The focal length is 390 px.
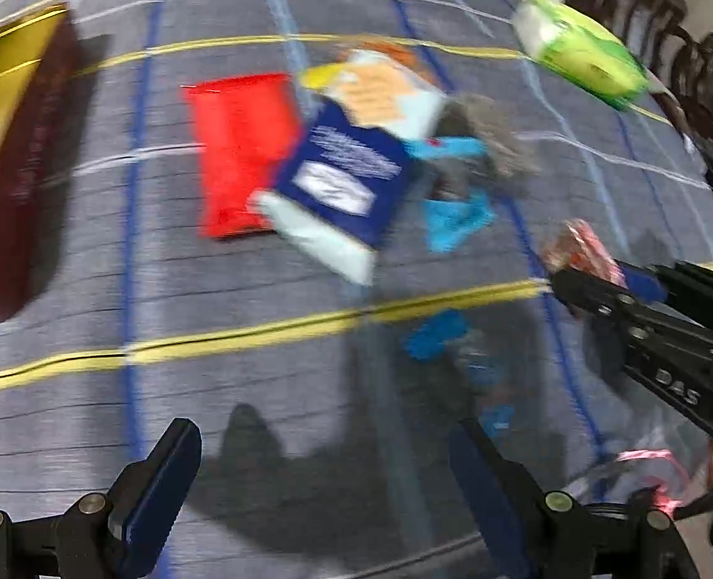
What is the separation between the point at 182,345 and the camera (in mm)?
144

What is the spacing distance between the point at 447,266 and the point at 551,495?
129 millimetres

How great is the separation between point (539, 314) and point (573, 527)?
14.3 cm

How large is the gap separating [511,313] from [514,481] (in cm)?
12.0

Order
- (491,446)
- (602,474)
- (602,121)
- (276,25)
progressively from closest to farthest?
1. (491,446)
2. (602,474)
3. (276,25)
4. (602,121)

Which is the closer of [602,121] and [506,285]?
[506,285]

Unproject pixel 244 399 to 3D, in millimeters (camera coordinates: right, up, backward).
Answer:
(-43, -43, -142)

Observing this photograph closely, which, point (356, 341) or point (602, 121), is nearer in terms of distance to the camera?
point (356, 341)

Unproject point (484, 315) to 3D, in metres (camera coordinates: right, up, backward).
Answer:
(0.062, -0.012, -0.181)

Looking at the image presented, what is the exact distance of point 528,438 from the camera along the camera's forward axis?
0.161 m

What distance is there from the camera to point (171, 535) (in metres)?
0.113

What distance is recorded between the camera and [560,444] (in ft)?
0.532

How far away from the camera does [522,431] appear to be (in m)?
0.162

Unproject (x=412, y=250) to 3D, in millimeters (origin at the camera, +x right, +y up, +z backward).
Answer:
(27, 19, -186)

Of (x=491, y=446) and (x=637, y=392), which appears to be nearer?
(x=491, y=446)

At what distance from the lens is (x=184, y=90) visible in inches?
7.83

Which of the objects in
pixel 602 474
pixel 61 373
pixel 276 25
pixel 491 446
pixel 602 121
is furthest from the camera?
pixel 602 121

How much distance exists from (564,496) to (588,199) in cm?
23.2

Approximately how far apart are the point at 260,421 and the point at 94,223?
0.409ft

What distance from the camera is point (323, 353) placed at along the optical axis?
15.7 cm

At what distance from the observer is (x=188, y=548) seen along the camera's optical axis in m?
0.112

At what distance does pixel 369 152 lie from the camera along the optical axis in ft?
0.553

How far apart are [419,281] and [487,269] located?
0.131ft
